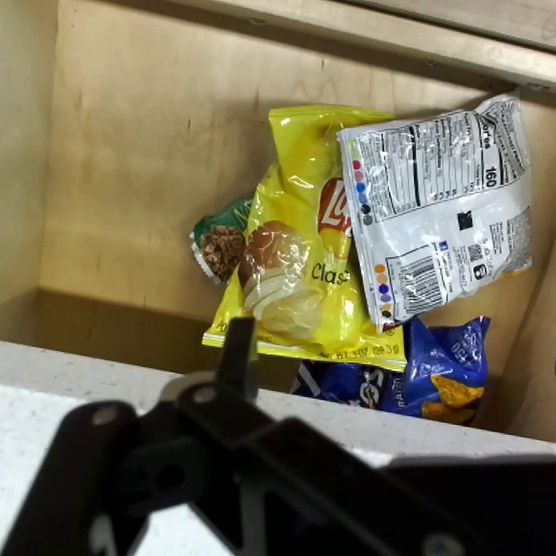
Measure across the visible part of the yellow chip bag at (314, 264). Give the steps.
Actual span: about 15.3 cm
Edges: (303, 358), (334, 106)
Span in pixels = sqrt((334 - 303)^2 + (358 - 106)^2) = 254 px
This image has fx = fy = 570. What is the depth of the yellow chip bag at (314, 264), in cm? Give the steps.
Distance from the camera = focal length * actual span / span in pixels = 570 * 15.3 / 254 = 34.3 cm
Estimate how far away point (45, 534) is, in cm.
8.1
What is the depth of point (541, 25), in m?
0.258
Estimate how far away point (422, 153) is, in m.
0.328
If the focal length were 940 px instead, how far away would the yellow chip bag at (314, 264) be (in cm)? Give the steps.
Distance from the camera = focal length * actual span / span in pixels = 940 * 15.3 / 254 = 56.6 cm
